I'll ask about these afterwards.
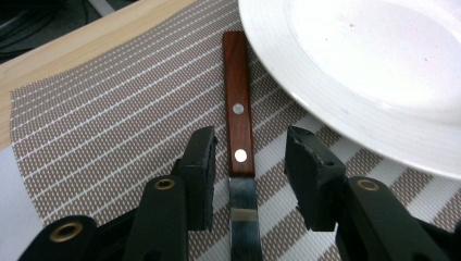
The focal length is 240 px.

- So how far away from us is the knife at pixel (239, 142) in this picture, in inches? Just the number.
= 4.9
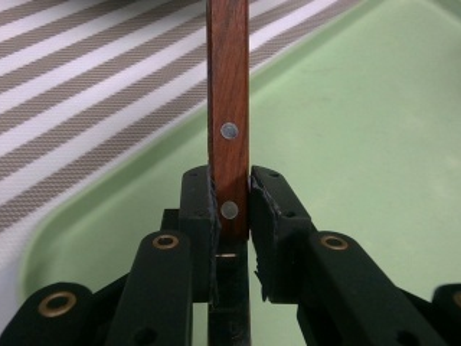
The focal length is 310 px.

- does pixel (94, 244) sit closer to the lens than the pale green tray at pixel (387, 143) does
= yep
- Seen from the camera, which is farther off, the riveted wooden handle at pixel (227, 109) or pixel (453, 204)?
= pixel (453, 204)
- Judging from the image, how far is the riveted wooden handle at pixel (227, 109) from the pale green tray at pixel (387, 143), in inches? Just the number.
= 5.8
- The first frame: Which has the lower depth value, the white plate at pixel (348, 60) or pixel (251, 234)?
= pixel (251, 234)
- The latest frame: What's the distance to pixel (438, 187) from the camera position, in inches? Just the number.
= 7.8
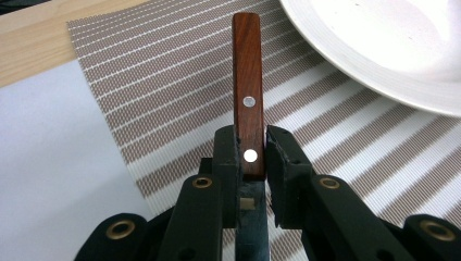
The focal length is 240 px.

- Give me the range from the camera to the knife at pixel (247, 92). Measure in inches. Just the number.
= 3.8
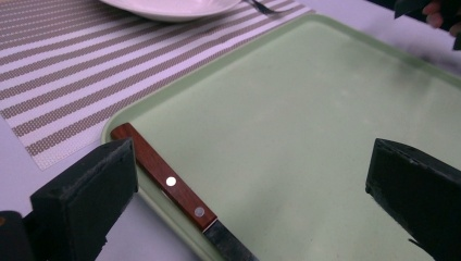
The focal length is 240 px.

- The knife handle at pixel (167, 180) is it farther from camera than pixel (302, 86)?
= nope
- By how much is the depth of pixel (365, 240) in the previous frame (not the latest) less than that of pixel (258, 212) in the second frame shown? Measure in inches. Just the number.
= 1.5
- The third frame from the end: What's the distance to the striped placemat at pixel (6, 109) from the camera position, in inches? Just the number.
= 6.1
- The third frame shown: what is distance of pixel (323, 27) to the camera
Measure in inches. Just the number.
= 6.0
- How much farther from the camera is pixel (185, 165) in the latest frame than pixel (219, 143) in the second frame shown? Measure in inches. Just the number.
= 3.3
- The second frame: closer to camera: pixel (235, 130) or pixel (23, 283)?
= pixel (235, 130)
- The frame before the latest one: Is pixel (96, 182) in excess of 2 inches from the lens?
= yep
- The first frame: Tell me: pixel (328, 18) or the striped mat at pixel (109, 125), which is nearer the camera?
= striped mat at pixel (109, 125)
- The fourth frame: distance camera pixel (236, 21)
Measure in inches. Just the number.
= 13.4
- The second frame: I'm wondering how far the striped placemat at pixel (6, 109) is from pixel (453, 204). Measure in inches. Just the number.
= 10.2
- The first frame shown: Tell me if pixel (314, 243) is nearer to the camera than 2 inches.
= nope
